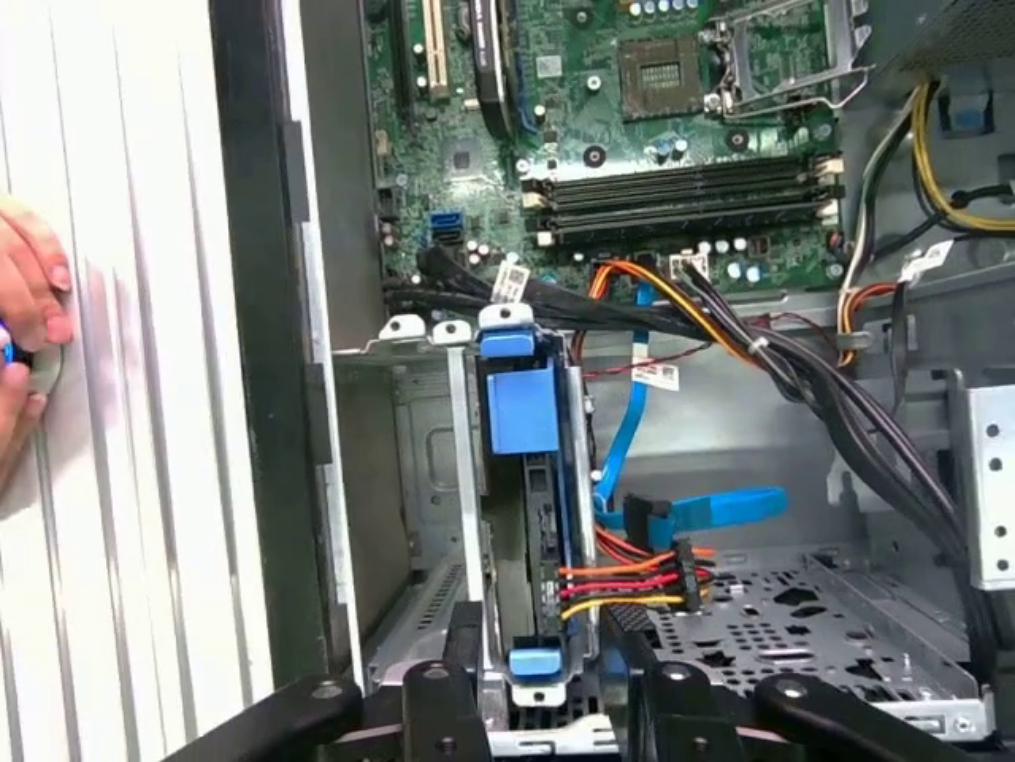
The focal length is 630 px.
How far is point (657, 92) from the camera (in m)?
0.333
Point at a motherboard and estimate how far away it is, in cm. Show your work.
Pixel: (559, 135)
Edges: (373, 146), (836, 146)
Size in pixels = 836 - 373 = 463 px
Actual size ≈ 24.6 cm
Distance from the camera = focal length * actual size / size in pixels = 630 * 24.6 / 463 = 33.5 cm
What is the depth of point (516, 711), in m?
0.207
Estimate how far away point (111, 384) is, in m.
0.387
